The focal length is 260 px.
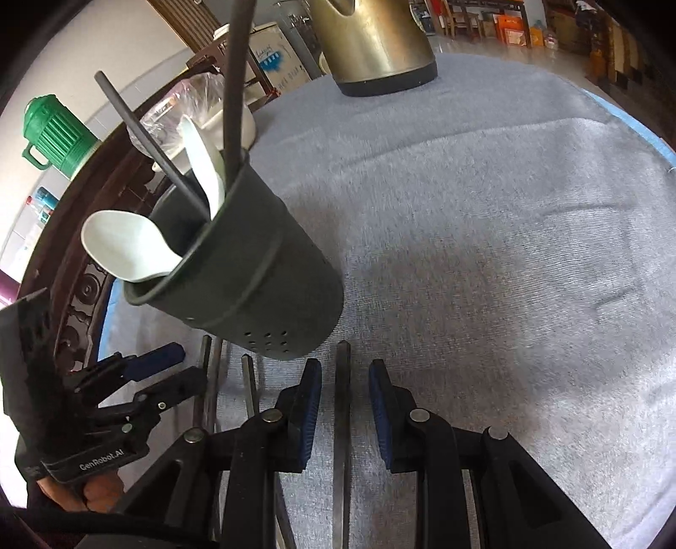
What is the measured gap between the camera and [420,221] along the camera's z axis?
0.160 metres

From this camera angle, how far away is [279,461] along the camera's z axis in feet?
0.220

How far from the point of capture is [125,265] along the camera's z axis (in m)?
0.085

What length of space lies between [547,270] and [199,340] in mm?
256

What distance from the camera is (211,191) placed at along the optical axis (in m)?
0.102

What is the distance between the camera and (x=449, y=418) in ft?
0.356

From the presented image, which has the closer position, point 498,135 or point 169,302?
point 169,302

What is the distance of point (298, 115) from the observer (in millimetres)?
316

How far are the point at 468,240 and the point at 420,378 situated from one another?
0.086 meters

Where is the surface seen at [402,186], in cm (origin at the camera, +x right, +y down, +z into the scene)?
(4.4, -8.3, 17.8)

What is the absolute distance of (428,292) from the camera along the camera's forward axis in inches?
5.48

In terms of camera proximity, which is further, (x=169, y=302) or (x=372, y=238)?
(x=372, y=238)

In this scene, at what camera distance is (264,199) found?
0.290 feet

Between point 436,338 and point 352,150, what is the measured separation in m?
0.191

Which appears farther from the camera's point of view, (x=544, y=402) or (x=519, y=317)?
(x=519, y=317)

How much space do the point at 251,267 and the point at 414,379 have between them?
93 millimetres

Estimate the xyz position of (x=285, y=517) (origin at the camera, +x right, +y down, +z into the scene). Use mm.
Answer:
(-34, 132, 112)
